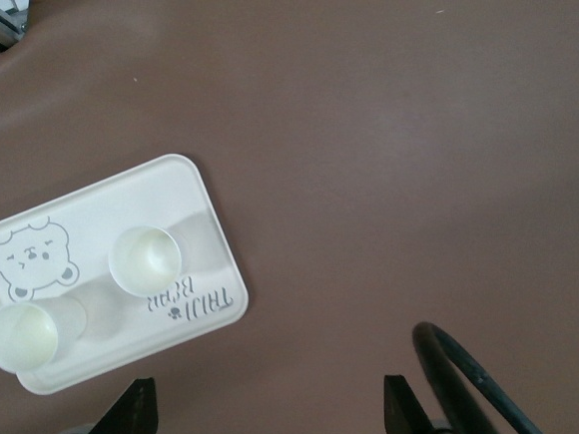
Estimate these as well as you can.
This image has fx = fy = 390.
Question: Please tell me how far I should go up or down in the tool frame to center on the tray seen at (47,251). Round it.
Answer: up 1 cm

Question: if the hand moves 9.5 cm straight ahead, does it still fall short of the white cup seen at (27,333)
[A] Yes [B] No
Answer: A

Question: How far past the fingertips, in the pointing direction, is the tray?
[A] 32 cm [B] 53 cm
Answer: A

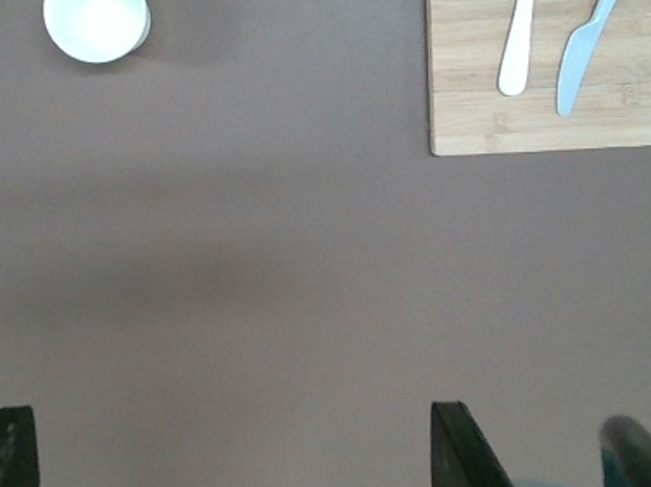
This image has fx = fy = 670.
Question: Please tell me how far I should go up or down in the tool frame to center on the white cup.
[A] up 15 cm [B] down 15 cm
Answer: A

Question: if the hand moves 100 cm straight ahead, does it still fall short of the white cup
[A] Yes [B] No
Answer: B

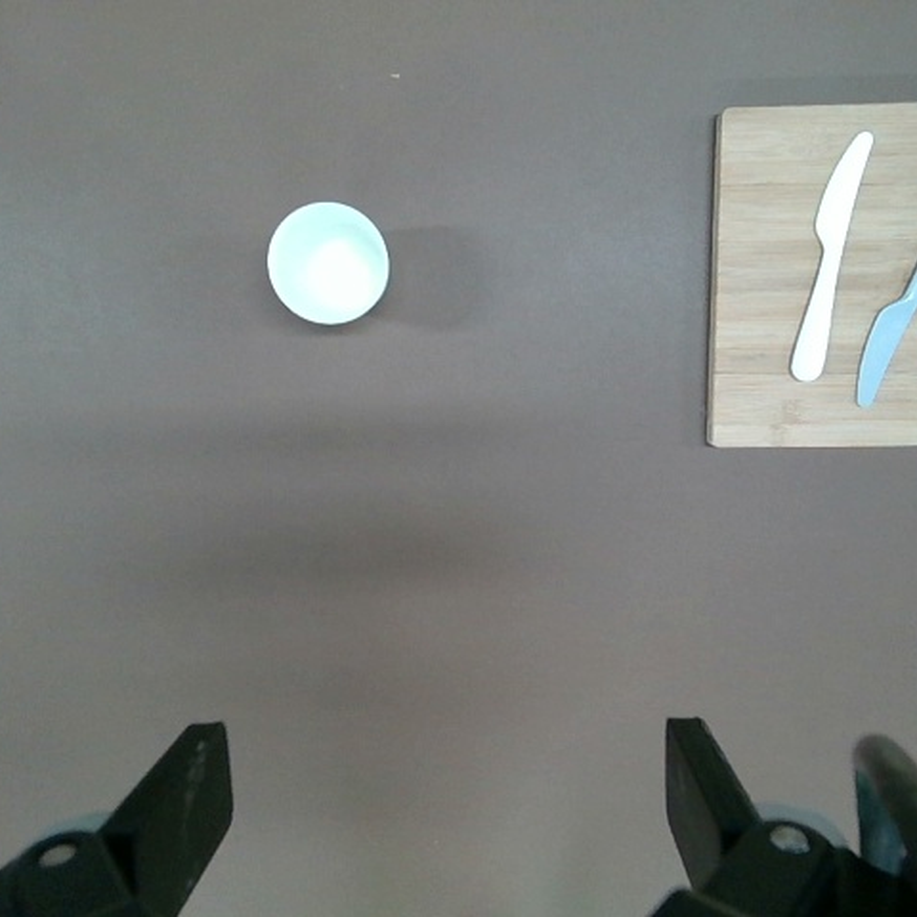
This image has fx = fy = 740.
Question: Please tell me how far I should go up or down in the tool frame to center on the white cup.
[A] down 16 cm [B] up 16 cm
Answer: B

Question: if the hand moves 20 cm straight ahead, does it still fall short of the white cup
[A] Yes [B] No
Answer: A

